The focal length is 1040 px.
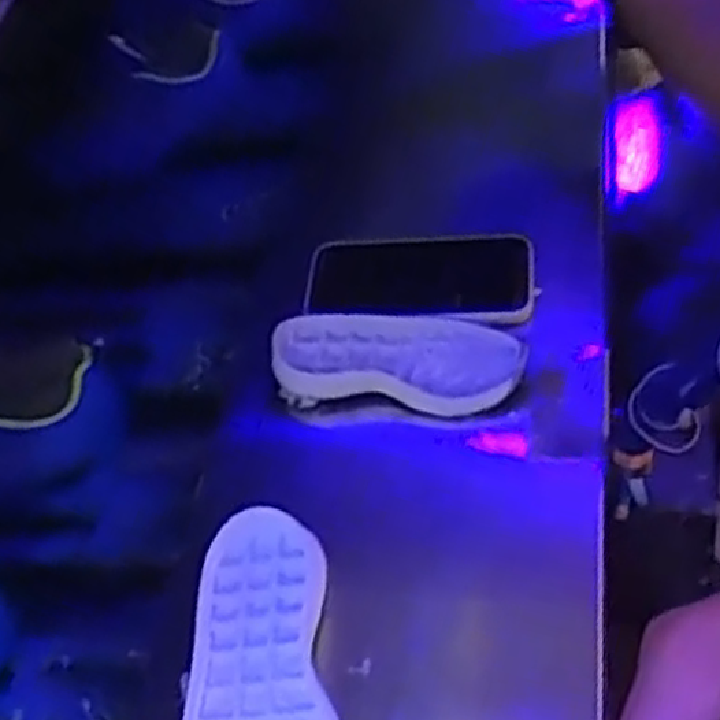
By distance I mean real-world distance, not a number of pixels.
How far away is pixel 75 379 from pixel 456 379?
0.835 feet

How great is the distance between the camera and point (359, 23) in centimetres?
106.1

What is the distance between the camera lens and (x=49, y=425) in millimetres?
699

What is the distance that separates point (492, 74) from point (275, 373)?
38.1cm

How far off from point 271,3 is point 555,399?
0.568 m

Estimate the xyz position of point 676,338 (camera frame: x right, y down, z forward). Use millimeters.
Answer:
(275, -18, 881)

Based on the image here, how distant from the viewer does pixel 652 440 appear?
562mm

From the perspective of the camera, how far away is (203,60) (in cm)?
95.4

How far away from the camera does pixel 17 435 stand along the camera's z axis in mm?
700

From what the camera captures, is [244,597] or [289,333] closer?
[244,597]

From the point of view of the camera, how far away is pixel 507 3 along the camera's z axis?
0.970m

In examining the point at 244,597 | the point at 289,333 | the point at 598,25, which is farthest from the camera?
the point at 598,25

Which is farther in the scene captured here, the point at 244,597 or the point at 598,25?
the point at 598,25

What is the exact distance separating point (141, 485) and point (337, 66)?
45.1 centimetres

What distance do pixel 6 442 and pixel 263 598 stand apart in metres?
0.234

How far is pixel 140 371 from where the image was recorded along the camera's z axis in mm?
789

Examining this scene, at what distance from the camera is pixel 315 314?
2.315ft

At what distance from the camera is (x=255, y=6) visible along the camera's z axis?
3.299 feet

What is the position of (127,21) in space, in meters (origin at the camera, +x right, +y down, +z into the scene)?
(-0.196, -0.289, 0.931)

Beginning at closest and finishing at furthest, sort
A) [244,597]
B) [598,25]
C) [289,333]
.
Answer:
[244,597] → [289,333] → [598,25]

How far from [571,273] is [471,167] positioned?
13.5 centimetres

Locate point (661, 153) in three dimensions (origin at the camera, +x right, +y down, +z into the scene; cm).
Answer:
(30.4, -20.5, 103.1)
